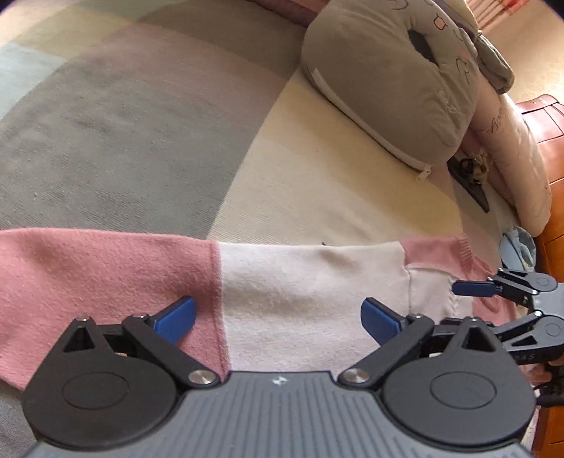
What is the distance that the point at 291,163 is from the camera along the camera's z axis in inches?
9.01

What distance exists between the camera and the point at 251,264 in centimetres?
17.2

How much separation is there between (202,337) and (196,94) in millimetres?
210

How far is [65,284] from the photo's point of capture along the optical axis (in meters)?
0.111

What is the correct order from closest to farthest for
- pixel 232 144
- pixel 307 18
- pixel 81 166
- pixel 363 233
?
pixel 81 166, pixel 232 144, pixel 363 233, pixel 307 18

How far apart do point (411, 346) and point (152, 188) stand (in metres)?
0.174

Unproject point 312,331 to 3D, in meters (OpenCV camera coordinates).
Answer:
(0.023, 0.065, 0.174)

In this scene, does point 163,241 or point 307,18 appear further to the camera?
point 307,18

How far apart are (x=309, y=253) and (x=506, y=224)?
2.354 ft

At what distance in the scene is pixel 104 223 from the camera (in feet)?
0.462

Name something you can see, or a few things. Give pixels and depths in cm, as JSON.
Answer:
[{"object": "patchwork sheet", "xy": [148, 116], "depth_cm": 18.3}]

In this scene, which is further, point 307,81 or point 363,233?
point 307,81

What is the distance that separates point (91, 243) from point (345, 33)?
0.353m

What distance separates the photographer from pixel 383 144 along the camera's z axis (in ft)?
1.035

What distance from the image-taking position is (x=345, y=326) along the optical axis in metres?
0.188

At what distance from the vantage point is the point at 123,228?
14.6 centimetres

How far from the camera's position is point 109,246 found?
0.434ft

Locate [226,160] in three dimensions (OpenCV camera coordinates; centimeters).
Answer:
(-4.3, -6.2, 20.0)
